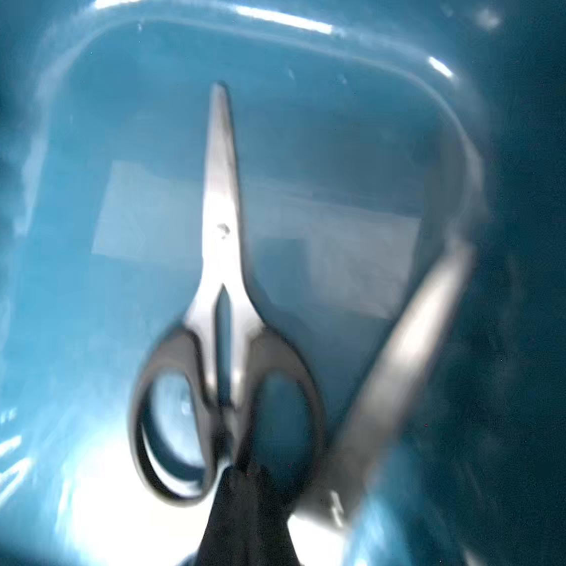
The displacement from the fingertips to the scissors seen at [262, 353] in the end-effector frame is zero centimetres to the right, three centimetres up and two centimetres forward.
